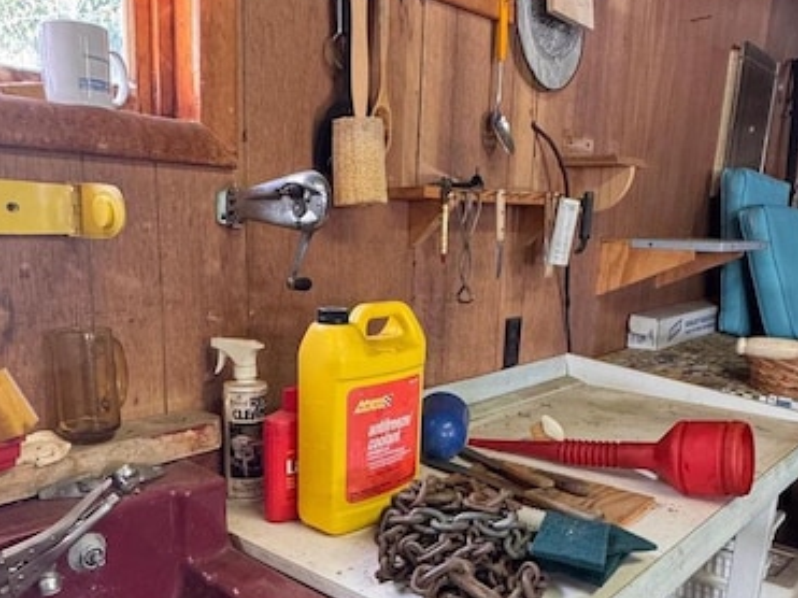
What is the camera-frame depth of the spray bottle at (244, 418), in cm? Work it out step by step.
Edges: (236, 337), (254, 499)
True span parallel to the image plane ≈ 23.7 cm
Span in pixels = √((254 - 236)² + (499 - 337)²) = 163 px
Focal length ≈ 740 px
Depth = focal length × true span / span in pixels = 740 × 23.7 / 163 = 107.6 cm
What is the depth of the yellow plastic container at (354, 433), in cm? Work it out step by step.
Edges: (361, 303), (361, 530)
True span parallel to the image plane ≈ 29.7 cm
Span in pixels = 530 - 303 = 227 px
Depth = focal length × true span / span in pixels = 740 × 29.7 / 227 = 96.8 cm
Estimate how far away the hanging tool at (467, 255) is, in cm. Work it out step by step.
Edges: (472, 192), (461, 305)
True span parallel to the image plane ≈ 23.5 cm
Span in pixels = √((472 - 461)² + (305 - 192)²) = 114 px
Depth = focal length × true span / span in pixels = 740 × 23.5 / 114 = 152.5 cm
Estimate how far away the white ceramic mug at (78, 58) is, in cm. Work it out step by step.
Edges: (39, 64), (125, 64)
True span parallel to the image plane ≈ 10.3 cm
Span in pixels = 125 - 39 = 86 px
Depth = focal length × true span / span in pixels = 740 × 10.3 / 86 = 88.6 cm
